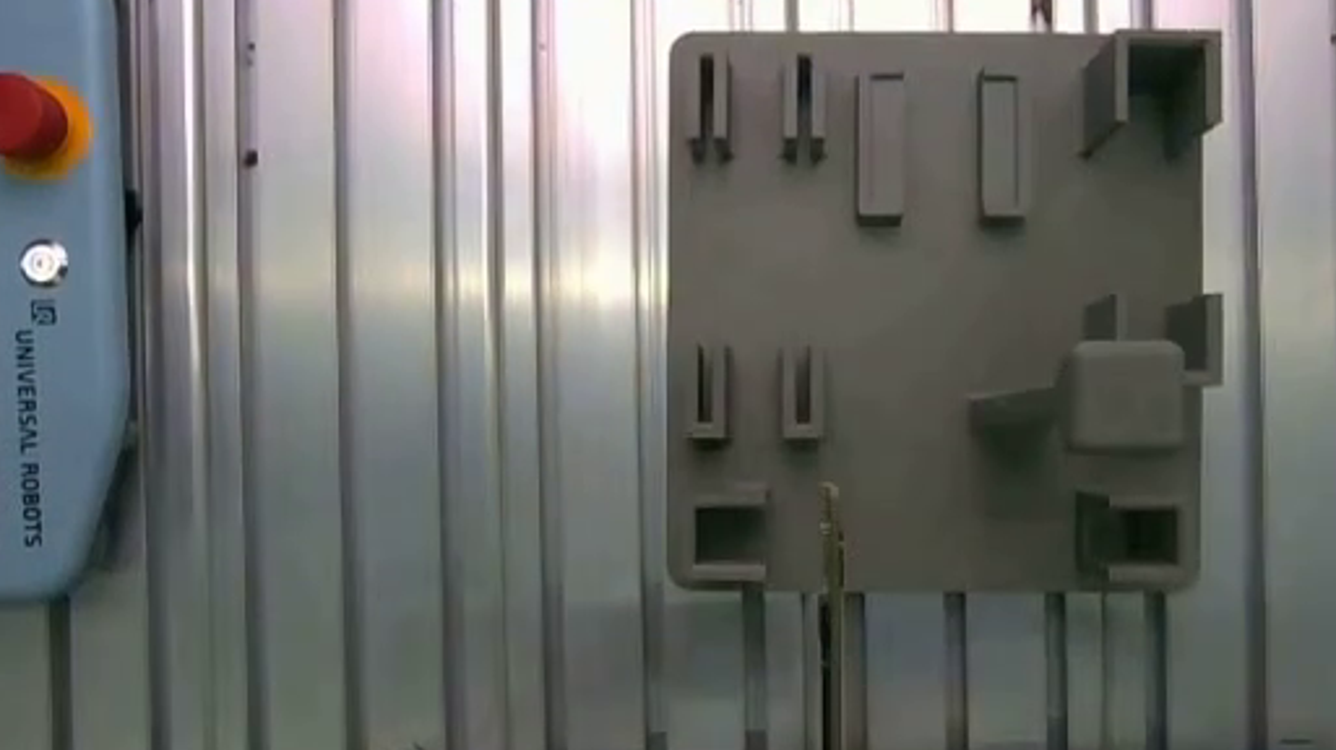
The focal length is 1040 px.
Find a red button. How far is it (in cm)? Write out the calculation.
Position in the image: (19, 121)
Opposite edges: (16, 74), (16, 157)
Apparent span = 157 - 74 = 83 px
Physical span ≈ 2.9 cm
Depth = focal length · physical span / apparent span = 1040 · 2.9 / 83 = 36.3 cm
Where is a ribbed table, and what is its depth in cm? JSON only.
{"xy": [415, 595], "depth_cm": 40.8}
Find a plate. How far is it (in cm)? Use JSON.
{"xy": [933, 308], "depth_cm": 40.0}
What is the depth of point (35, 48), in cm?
37.5
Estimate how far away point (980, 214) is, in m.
0.395
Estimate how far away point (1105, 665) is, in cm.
40.7
